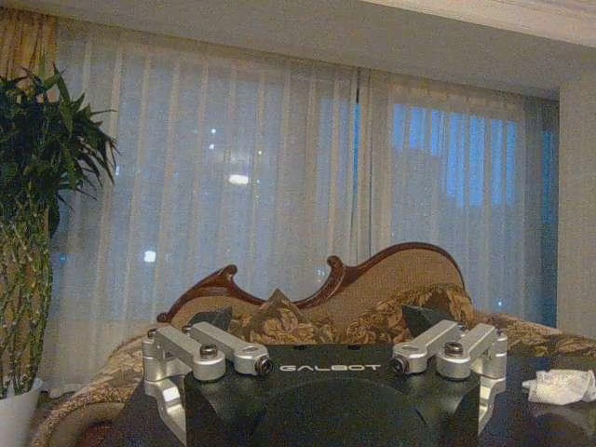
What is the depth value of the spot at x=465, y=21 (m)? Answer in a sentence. It's about 1.94 m away.
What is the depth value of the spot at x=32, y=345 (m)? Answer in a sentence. It's about 1.72 m away.
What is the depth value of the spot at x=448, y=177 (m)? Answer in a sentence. It's about 2.94 m away.
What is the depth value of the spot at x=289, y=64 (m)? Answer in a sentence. It's about 2.68 m away.
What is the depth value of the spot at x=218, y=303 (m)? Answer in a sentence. It's about 1.85 m away.
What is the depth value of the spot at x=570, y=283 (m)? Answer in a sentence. It's about 2.40 m away.
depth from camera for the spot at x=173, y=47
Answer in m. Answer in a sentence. It's about 2.53 m away.
